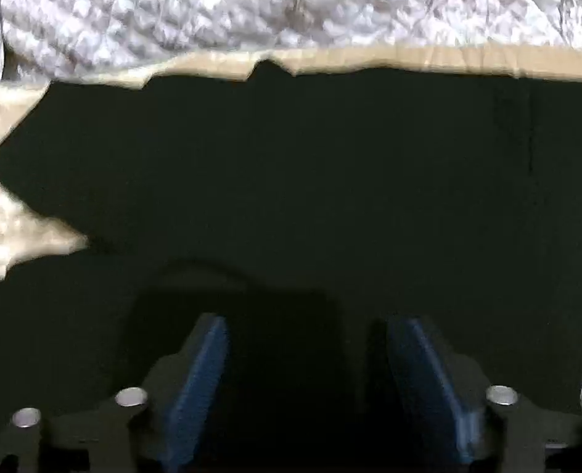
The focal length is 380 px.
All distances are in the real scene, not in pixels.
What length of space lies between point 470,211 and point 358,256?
58 mm

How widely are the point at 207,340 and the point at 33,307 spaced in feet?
0.480

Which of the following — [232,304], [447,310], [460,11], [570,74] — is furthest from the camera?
[460,11]

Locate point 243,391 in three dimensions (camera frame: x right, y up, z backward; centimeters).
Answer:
(-2.0, -6.2, -14.2)

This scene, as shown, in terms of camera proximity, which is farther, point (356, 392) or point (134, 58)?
point (134, 58)

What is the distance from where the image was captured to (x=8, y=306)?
180mm

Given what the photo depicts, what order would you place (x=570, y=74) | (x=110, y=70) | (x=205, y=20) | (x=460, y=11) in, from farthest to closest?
(x=110, y=70) > (x=205, y=20) > (x=460, y=11) > (x=570, y=74)

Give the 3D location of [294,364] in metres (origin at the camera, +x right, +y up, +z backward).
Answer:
(0.001, -0.051, -0.145)

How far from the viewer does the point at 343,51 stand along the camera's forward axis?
299 mm

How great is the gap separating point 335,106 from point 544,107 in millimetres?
136

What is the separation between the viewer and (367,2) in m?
0.306

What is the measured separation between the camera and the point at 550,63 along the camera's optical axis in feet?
0.741

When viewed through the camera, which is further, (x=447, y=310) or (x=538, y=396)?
(x=447, y=310)

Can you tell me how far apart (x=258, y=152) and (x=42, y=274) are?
14.9 centimetres

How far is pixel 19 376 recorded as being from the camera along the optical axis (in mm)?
157

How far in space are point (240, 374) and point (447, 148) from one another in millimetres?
152

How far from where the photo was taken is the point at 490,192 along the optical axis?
0.167 meters

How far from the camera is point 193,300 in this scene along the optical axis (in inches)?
6.62

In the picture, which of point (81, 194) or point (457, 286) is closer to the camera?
point (457, 286)

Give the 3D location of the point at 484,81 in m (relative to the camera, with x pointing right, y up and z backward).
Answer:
(0.126, 0.101, -0.210)

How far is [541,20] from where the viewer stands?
279 millimetres

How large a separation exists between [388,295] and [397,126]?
0.103 m

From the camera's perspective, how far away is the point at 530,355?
4.76 inches
